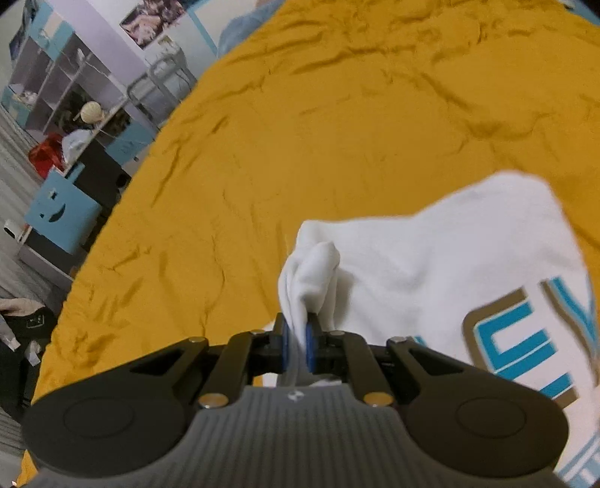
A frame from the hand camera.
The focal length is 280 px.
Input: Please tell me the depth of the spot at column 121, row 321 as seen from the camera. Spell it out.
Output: thirty-four centimetres
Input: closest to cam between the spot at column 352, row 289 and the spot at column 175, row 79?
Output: the spot at column 352, row 289
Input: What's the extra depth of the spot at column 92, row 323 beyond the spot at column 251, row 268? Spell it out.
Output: ten centimetres
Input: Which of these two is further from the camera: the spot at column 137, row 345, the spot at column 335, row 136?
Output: the spot at column 335, row 136
